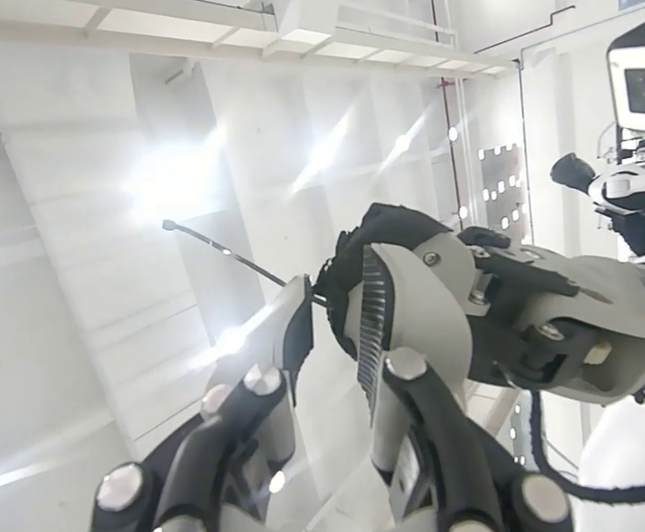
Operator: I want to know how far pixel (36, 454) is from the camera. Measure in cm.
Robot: 442.3 cm
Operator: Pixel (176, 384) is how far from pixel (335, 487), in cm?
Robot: 315.2 cm
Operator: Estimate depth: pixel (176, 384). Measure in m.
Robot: 5.647 m
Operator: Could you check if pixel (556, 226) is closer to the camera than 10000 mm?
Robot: Yes
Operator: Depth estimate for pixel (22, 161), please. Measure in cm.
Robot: 466.9 cm
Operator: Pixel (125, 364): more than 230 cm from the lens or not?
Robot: Yes
